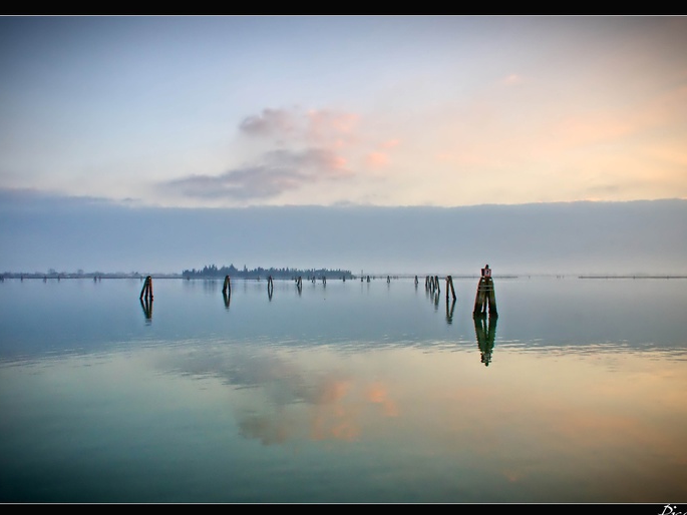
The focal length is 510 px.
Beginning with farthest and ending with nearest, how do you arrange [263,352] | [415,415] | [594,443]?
1. [263,352]
2. [415,415]
3. [594,443]

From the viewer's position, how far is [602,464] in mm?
7834

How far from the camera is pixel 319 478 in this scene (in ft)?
23.9

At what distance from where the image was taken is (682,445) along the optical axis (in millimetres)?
8728

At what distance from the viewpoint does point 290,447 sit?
850cm

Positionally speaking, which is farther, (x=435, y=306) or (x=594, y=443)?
(x=435, y=306)

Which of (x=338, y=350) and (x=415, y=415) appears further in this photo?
(x=338, y=350)

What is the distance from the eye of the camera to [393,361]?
16.6 m

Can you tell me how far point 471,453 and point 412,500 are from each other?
1878 mm

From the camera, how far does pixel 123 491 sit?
7068 millimetres

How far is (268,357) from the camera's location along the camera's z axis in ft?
57.1

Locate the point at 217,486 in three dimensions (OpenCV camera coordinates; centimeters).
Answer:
(-175, 318, 711)

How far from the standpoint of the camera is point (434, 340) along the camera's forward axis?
21.6 m

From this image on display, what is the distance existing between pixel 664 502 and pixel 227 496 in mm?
5990

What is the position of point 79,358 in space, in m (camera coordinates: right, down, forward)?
(-9.10, 3.49, 17.71)

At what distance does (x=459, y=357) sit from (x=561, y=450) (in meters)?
8.98

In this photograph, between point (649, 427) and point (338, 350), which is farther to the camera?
point (338, 350)

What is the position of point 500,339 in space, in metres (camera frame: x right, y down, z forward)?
(6.71, 3.49, 21.79)

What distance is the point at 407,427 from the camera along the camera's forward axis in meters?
9.55

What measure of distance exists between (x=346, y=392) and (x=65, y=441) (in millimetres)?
5948

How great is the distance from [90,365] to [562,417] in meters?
13.9

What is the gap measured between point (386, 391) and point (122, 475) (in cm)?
652

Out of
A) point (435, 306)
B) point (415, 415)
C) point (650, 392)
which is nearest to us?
point (415, 415)
